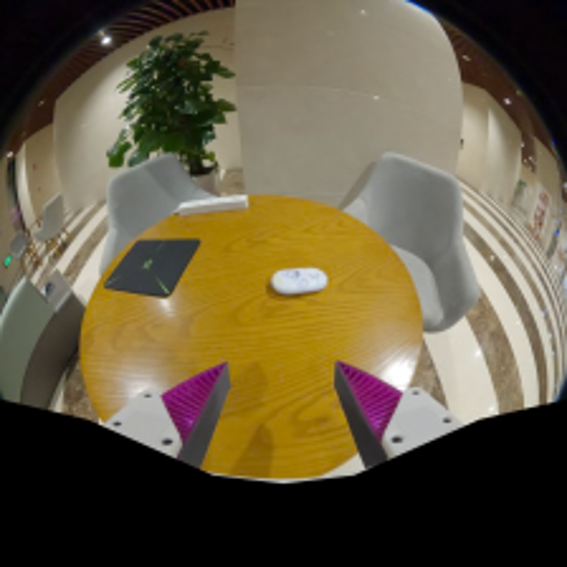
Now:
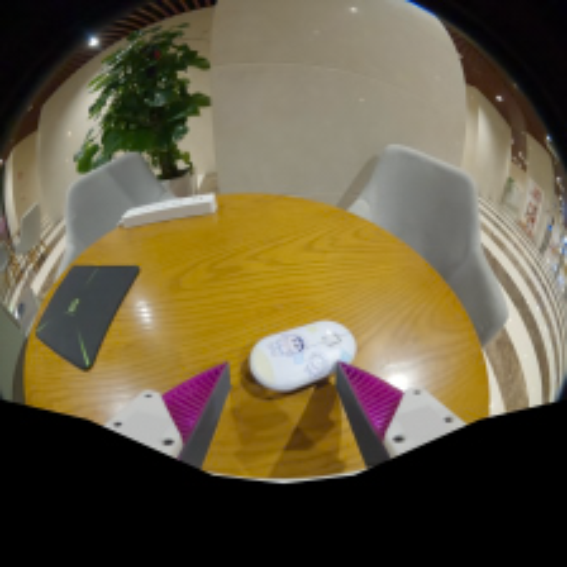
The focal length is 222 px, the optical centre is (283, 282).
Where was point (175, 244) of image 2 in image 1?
[223, 227]
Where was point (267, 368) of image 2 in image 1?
[277, 282]
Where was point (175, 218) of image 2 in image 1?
[219, 211]
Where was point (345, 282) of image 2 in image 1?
[324, 250]
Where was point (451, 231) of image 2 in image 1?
[436, 226]
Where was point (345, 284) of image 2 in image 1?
[324, 251]
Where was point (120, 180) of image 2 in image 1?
[158, 177]
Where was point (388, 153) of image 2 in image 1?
[382, 160]
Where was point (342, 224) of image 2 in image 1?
[330, 218]
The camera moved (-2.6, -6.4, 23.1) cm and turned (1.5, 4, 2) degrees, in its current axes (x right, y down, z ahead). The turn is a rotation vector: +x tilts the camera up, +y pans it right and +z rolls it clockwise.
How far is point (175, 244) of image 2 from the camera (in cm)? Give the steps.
Match in image 1: (223, 227)
Lens distortion: too large to triangulate
Estimated depth ≈ 35.8 cm
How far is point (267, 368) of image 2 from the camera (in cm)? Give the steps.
Match in image 1: (277, 282)
Lens distortion: small
Without the rotation = (277, 282) rotated by (-1.5, -4, -2) degrees = (262, 288)
Shift in y = 288 − 368 = -80 px
Pixels from centre = 288 − 282 = 6 px
Depth = (focal length × move down − pixels from centre × move ahead) / shift = (222 × (-6.4) − 6 × 23.1) / (-80) = (-1420.8 − 138.6) / (-80) = -1559.4 / (-80) = 19.5 cm
